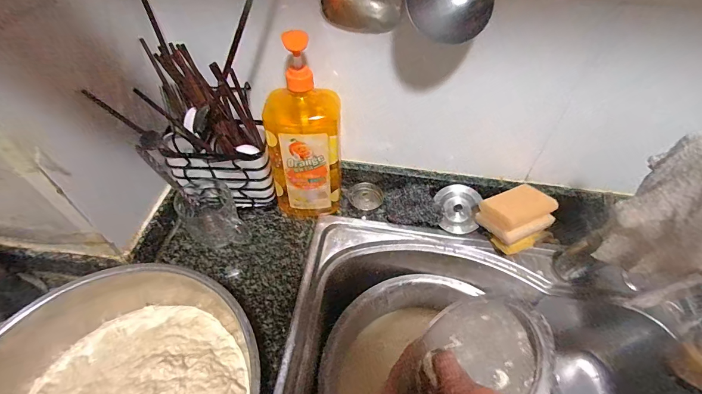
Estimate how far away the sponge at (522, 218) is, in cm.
51.8
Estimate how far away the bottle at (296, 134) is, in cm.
49.6
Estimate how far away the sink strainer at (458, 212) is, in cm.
56.6
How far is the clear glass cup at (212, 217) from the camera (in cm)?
51.9
